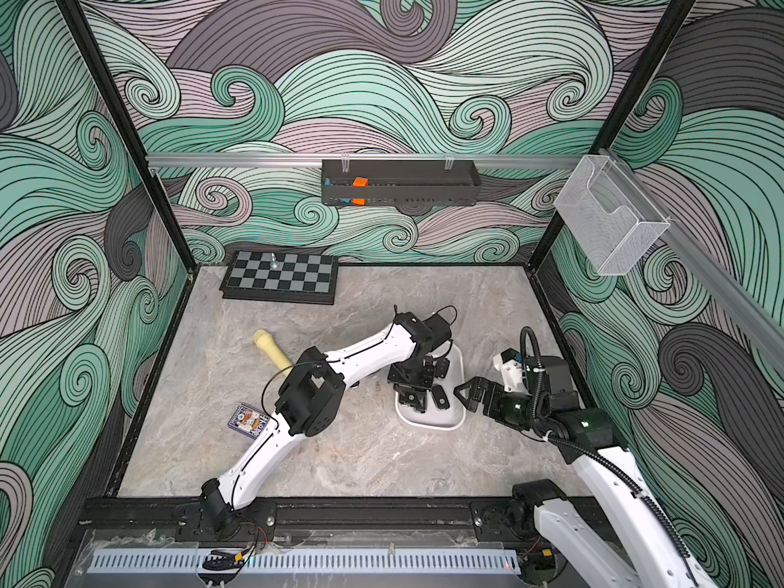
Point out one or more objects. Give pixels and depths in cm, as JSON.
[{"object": "black grey chessboard", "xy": [252, 275], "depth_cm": 115.5}, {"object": "white slotted cable duct", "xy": [509, 560], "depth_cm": 71.2}]
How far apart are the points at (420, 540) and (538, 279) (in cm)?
93.2
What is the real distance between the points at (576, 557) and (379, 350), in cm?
43.0
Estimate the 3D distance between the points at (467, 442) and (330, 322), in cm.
48.6
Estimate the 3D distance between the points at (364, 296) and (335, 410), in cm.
59.4
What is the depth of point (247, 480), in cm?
62.4
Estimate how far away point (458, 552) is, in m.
0.717
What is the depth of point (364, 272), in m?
1.228
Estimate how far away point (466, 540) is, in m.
0.725
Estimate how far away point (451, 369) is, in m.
0.976
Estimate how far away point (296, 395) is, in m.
0.603
